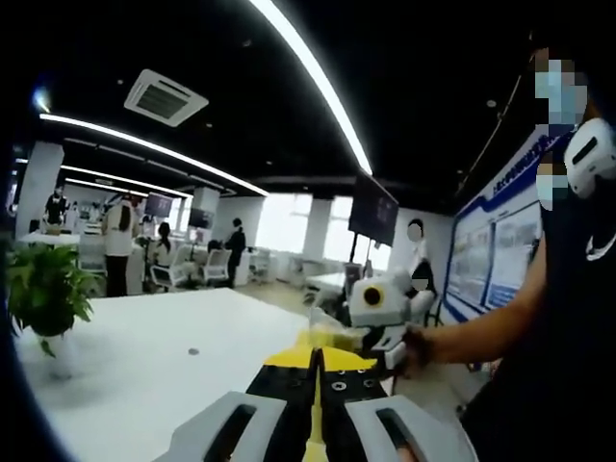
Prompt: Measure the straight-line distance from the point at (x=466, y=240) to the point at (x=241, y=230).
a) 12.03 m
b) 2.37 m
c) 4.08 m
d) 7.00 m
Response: c)

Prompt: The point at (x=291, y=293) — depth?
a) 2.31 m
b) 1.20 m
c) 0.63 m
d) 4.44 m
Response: d)

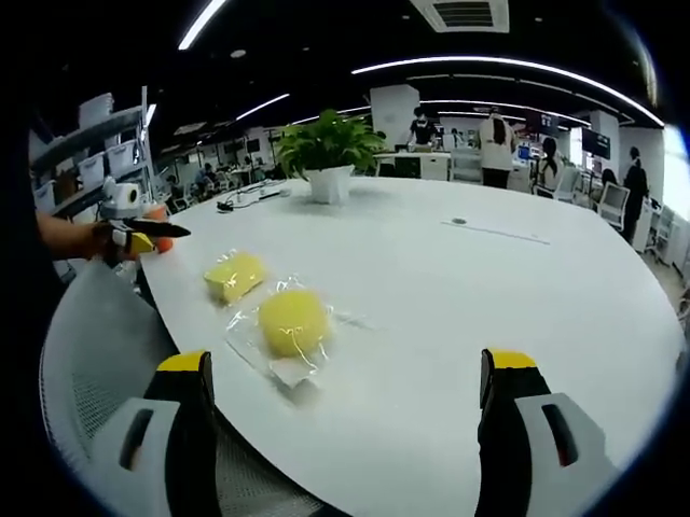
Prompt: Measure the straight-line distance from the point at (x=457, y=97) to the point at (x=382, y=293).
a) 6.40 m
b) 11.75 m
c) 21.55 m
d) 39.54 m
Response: a)

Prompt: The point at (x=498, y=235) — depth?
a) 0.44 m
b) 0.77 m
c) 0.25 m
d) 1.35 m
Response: a)

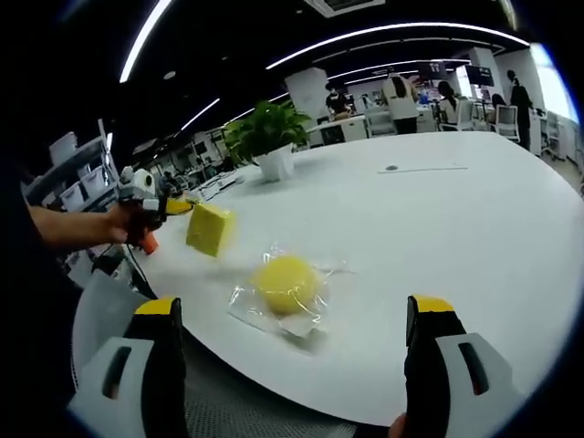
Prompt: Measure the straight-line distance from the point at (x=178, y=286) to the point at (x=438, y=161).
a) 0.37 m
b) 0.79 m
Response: b)

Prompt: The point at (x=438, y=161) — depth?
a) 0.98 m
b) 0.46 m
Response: b)

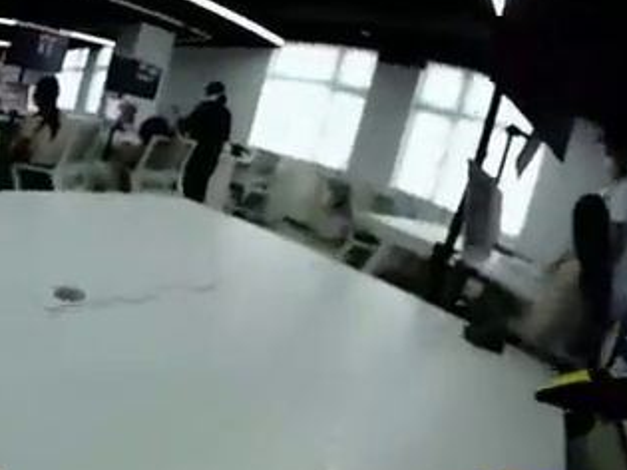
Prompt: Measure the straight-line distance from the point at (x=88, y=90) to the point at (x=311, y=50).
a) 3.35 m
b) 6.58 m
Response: a)

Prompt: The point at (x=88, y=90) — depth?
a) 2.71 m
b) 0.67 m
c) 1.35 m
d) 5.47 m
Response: d)

